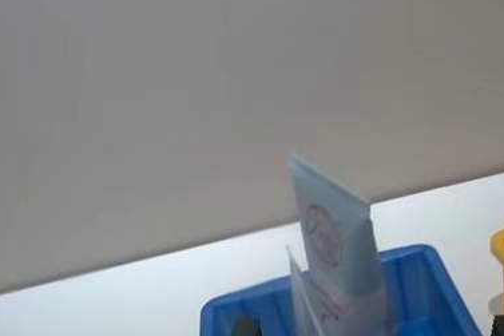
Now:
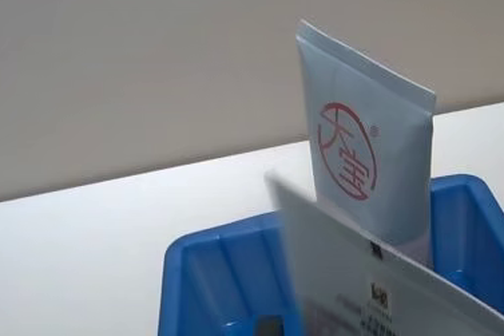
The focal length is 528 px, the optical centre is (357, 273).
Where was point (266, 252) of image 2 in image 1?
[276, 308]
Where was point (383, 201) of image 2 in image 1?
[347, 267]
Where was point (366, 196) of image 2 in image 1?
[338, 264]
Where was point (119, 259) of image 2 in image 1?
[160, 320]
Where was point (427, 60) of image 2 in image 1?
[399, 154]
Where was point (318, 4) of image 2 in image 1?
[311, 119]
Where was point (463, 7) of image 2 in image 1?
[424, 113]
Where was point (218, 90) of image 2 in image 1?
[235, 185]
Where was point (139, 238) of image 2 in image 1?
[175, 304]
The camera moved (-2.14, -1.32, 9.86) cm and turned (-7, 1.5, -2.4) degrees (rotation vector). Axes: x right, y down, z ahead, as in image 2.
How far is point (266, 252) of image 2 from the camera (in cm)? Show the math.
Match in image 1: (276, 308)
Lens distortion: small
Corrected for the turn = (276, 308) rotated by (7, -1.5, 2.4) degrees = (262, 240)
Disparity in y = 240 - 252 = -12 px
Pixels from centre = 240 - 273 = -33 px
Depth = (focal length * move down - pixels from centre * move ahead) / disparity = (528 * (-1.32) - (-33) * 9.86) / (-12) = (-696.96 - (-325.38)) / (-12) = -371.58 / (-12) = 31.0 cm
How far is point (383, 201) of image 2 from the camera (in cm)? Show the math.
Match in image 1: (347, 267)
Lens distortion: small
Corrected for the turn = (347, 267) rotated by (7, -1.5, 2.4) degrees = (335, 201)
Disparity in x = 335 - 383 = -48 px
Pixels from centre = 335 - 357 = -22 px
Depth = (focal length * move right - pixels from centre * move ahead) / disparity = (528 * (-2.14) - (-22) * 9.86) / (-48) = (-1129.92 - (-216.92)) / (-48) = -913 / (-48) = 19.0 cm
